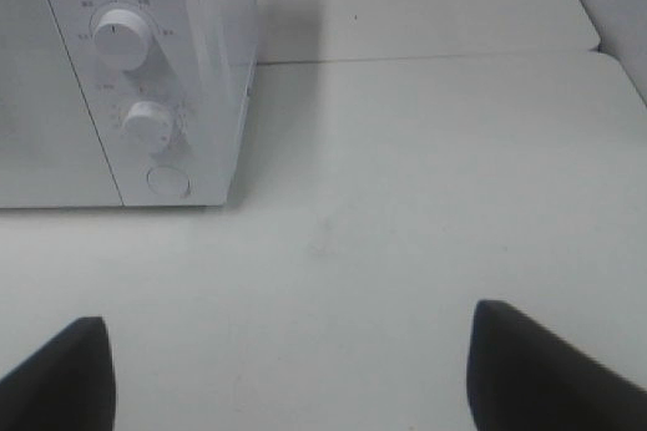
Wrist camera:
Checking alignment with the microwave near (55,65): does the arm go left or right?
Should be left.
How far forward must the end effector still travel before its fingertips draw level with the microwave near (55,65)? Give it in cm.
About 36.0 centimetres along the axis.
